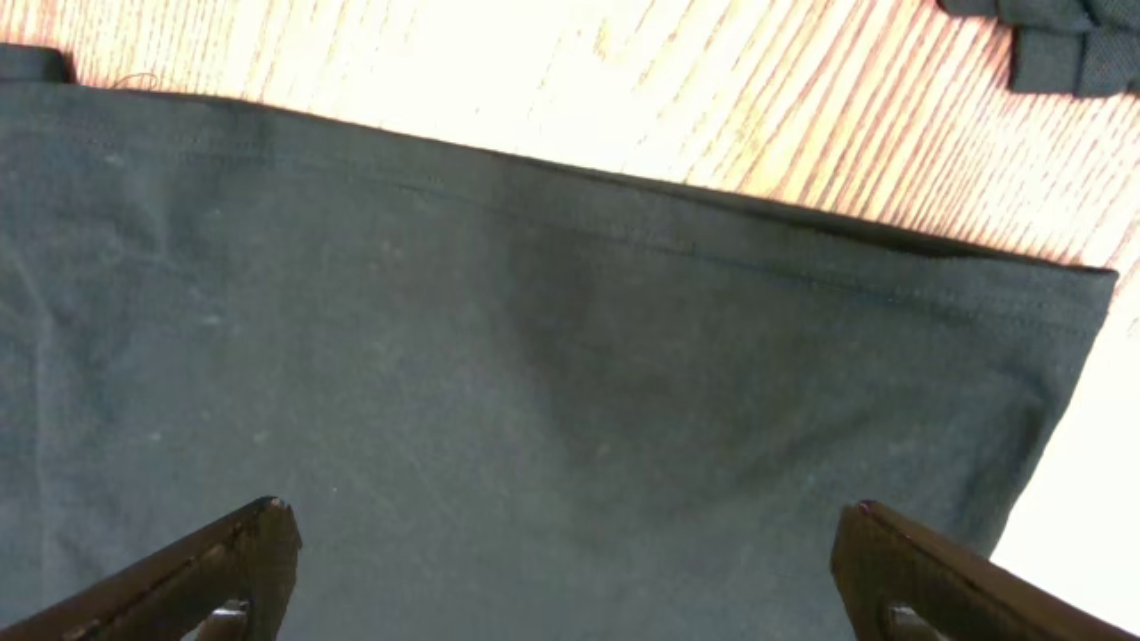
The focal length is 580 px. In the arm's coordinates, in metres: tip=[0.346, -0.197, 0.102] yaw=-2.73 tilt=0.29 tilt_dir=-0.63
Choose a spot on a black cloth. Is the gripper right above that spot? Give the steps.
Black cloth: pixel (567, 376)
Going straight down, the gripper lands at: (614, 363)
Gap right in the picture ≈ -0.017 m
Gap up in the picture ≈ -0.006 m
Picture right, in the arm's axes = (cos(yaw), sin(yaw)) = (cos(-2.73), sin(-2.73)) = (-0.916, -0.400)
Picture up, in the arm's axes = (-sin(yaw), cos(yaw)) = (0.400, -0.916)
Move = gap right · picture right + gap up · picture up = -0.017 · (-0.916, -0.400) + (-0.006) · (0.400, -0.916) = (0.013, 0.012) m
New position = tip + move = (0.346, -0.197) + (0.013, 0.012) = (0.359, -0.185) m
Distance to move = √(0.013² + 0.012²) = 0.018 m
Lined up (within 0.02 m)? 0.018 < 0.02, so yes
